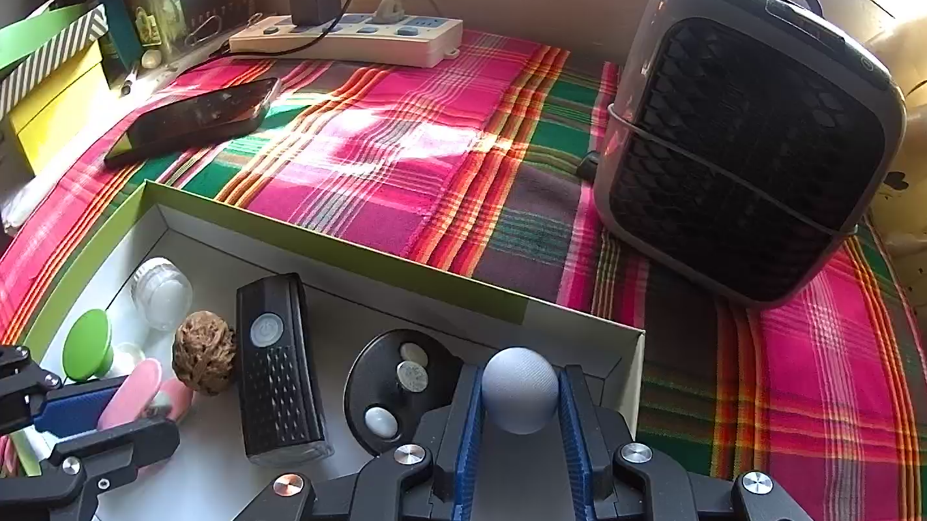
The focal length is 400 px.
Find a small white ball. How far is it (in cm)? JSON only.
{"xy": [518, 385], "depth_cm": 10.8}
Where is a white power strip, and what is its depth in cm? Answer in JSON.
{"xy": [420, 40], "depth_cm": 27.9}
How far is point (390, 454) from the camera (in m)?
0.077
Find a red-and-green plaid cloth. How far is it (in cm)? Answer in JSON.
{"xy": [449, 167], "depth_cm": 21.4}
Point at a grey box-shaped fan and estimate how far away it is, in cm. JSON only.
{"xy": [757, 128], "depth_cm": 11.8}
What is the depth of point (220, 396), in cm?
11.7
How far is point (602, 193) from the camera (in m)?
0.176
